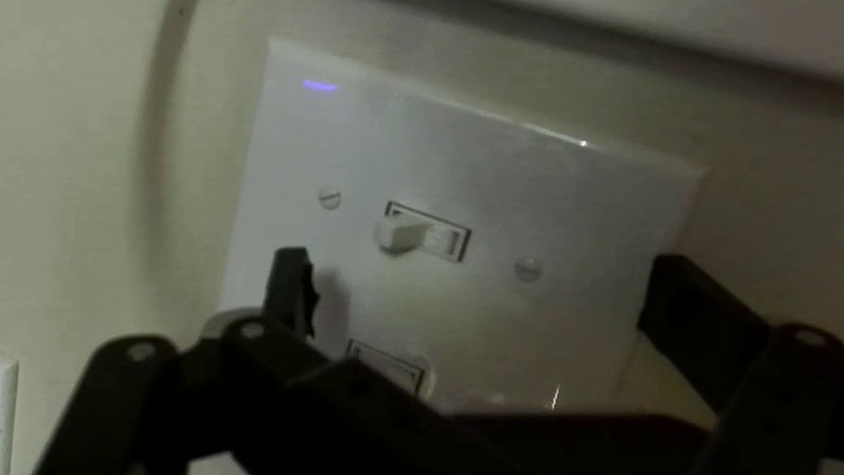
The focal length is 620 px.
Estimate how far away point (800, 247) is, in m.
0.147
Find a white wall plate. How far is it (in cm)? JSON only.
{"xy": [572, 203], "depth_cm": 16.2}
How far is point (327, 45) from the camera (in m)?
0.178
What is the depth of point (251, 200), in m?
0.195
